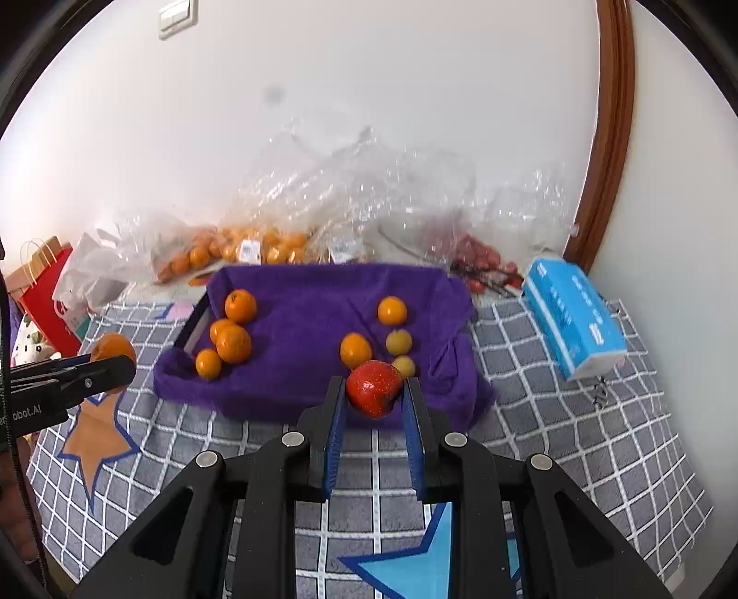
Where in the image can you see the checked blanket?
(577, 442)

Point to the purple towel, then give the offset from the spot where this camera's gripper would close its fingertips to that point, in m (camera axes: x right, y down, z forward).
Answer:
(313, 304), offset (-0.080, -0.049, 0.235)

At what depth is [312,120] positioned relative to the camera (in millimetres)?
378

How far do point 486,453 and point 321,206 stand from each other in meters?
0.41

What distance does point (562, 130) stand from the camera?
0.36 meters

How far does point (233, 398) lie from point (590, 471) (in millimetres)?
356

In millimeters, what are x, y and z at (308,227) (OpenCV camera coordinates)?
(-106, -140, 437)

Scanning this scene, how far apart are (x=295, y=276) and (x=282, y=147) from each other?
7.43 inches

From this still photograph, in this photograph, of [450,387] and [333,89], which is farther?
[333,89]

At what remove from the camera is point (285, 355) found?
308 mm

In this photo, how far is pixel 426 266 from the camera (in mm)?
377

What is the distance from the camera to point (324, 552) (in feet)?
0.53

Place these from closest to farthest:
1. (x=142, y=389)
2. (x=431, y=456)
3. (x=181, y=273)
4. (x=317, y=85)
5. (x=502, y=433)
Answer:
1. (x=431, y=456)
2. (x=502, y=433)
3. (x=142, y=389)
4. (x=317, y=85)
5. (x=181, y=273)

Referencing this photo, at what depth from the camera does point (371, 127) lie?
1.279ft

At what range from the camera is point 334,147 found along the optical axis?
41.3 cm

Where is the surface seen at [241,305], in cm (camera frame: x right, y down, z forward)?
(-16.5, -1.0, 32.3)

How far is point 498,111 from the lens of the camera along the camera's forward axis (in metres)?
0.35

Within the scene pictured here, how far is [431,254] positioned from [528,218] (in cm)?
18.6

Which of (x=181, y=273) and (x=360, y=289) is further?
(x=181, y=273)
